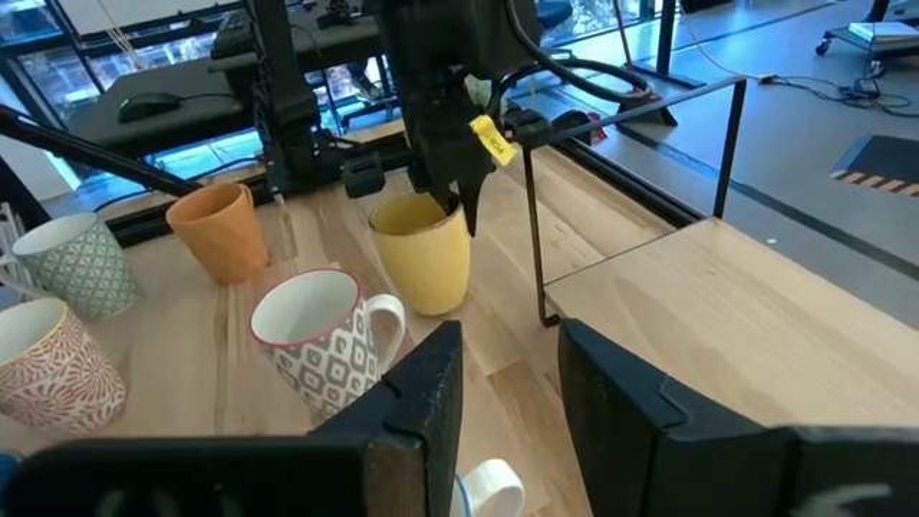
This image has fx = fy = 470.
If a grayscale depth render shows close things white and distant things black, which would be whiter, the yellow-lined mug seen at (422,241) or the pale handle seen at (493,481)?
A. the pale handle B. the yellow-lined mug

A

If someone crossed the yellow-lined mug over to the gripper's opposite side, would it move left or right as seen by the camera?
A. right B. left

A

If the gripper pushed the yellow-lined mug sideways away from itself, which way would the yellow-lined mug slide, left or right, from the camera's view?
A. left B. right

A

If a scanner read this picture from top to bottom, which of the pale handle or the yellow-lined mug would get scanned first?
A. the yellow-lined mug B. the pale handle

A

